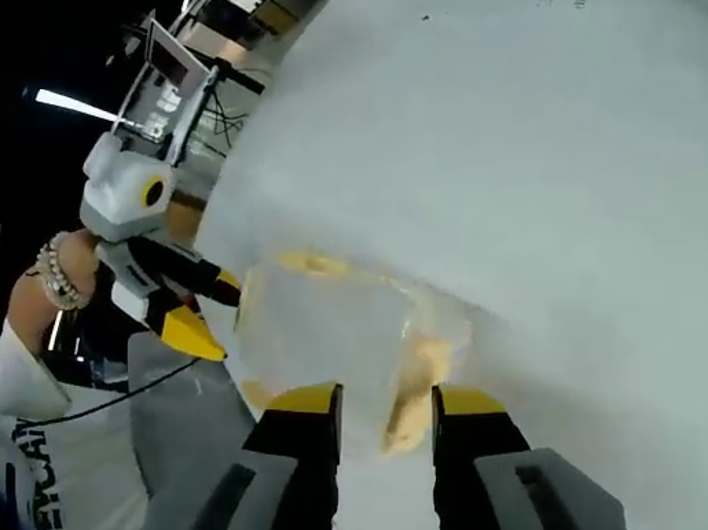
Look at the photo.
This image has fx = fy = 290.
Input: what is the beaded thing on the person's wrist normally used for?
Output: it's a bracelet, worn on the wrist as jewellery.
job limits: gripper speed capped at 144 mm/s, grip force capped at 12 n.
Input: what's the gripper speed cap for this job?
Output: 144 mm/s
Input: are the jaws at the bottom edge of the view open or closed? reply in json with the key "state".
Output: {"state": "open"}
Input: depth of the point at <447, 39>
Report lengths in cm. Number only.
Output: 24.4
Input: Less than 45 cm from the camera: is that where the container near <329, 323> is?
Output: Yes
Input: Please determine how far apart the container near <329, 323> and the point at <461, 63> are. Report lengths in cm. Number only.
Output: 28.7
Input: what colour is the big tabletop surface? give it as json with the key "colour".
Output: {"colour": "white"}
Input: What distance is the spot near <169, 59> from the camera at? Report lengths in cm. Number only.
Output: 53.4
